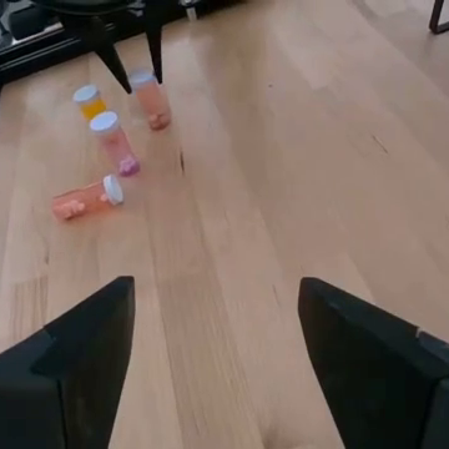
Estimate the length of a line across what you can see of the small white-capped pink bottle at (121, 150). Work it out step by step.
Actual span ≈ 6.5 cm
Opposite edges: (99, 114), (135, 172)
Apparent span = √((135 − 99)² + (172 − 114)²) = 68 px
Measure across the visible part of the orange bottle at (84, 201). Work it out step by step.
Actual span ≈ 6.8 cm
Opposite edges: (53, 214), (120, 187)
Apparent span = √((120 − 53)² + (214 − 187)²) = 72 px
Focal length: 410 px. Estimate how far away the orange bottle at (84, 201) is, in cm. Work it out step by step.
Distance from the camera = focal length × actual span ÷ apparent span = 410 × 6.8 ÷ 72 = 38.7 cm
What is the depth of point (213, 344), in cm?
27.2
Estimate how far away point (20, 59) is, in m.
0.588
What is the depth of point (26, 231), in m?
0.391
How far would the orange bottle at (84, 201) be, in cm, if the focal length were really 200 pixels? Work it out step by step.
Distance from the camera = focal length × actual span ÷ apparent span = 200 × 6.8 ÷ 72 = 18.9 cm
